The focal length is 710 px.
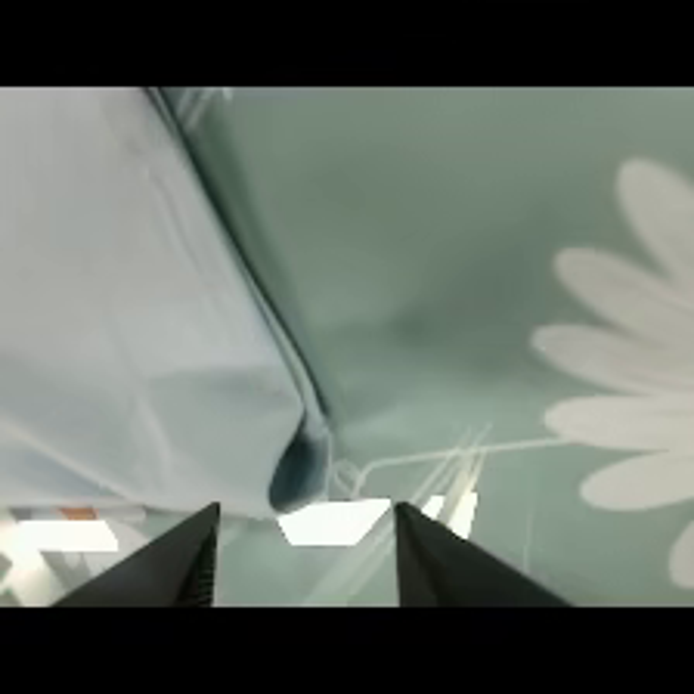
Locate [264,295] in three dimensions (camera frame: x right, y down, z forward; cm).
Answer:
(-1.1, -2.8, 22.3)

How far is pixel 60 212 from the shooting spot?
0.259 metres

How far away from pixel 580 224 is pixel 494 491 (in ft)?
0.276

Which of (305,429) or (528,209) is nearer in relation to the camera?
(528,209)

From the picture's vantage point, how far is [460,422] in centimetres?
20.3

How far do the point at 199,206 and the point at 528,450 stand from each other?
0.396 ft

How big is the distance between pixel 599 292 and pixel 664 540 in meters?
0.070

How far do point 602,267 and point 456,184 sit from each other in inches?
1.51

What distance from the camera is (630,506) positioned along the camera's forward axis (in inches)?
7.27

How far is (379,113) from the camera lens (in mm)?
171

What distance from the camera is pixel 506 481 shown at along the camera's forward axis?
0.204 m

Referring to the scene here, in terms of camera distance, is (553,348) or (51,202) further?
(51,202)

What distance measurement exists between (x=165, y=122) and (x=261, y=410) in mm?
99

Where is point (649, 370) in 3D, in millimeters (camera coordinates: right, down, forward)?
(80, -4, 164)

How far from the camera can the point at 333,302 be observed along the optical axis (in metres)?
0.208

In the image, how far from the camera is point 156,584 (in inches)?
5.46

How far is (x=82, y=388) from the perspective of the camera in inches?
12.37

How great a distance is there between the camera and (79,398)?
320 mm

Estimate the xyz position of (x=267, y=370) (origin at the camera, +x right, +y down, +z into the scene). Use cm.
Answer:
(-1.1, -0.5, 23.7)

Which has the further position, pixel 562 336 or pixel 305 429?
pixel 305 429
